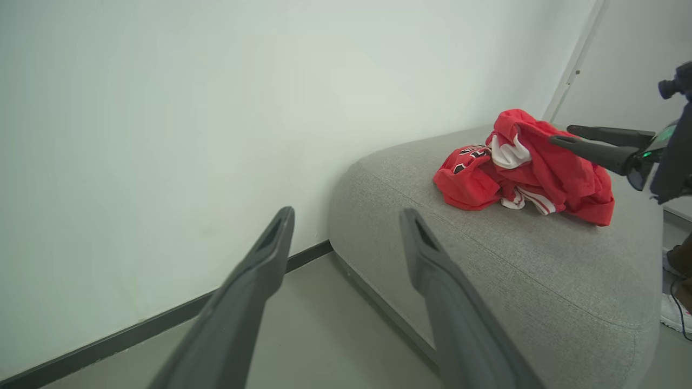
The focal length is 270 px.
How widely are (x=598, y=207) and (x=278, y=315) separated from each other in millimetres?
615

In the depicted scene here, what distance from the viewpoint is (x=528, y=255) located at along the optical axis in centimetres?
35.5

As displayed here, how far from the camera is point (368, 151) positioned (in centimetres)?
64.6

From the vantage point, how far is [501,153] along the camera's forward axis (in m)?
0.352

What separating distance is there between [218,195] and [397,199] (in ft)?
1.021

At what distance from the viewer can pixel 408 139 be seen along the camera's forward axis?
2.368ft

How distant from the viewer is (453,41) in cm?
63.2

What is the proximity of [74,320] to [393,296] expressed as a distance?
1.753ft

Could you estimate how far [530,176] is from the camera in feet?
1.180

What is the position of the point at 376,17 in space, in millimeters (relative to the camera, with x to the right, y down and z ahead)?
(53, -343, 470)

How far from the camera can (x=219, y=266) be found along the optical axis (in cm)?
53.1

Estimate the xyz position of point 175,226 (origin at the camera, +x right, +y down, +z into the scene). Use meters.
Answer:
(-0.286, 0.034, 0.429)

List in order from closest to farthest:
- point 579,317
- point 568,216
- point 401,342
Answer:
1. point 579,317
2. point 568,216
3. point 401,342

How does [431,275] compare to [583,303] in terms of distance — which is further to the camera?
[583,303]

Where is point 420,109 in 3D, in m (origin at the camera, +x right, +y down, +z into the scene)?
(0.193, -0.253, 0.688)

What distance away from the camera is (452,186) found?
402mm

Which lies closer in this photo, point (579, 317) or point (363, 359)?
point (579, 317)

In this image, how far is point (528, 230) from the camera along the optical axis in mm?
382

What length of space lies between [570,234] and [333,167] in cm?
44.2

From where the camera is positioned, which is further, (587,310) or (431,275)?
(587,310)

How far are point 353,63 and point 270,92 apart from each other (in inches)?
6.87

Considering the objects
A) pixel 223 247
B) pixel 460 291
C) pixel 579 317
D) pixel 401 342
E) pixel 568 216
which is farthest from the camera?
pixel 401 342

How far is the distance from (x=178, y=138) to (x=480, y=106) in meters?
0.906
